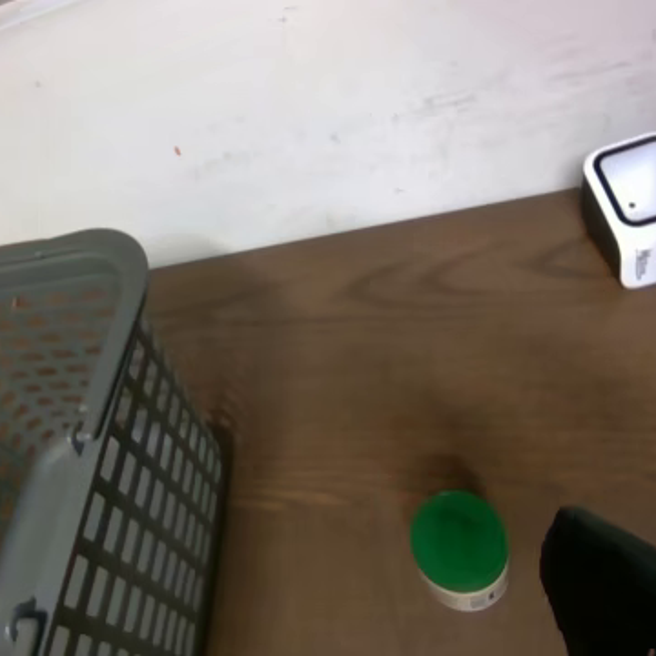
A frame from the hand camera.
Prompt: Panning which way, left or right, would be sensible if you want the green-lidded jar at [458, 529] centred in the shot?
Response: right

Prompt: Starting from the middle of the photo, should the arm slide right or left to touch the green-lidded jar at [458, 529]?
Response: right

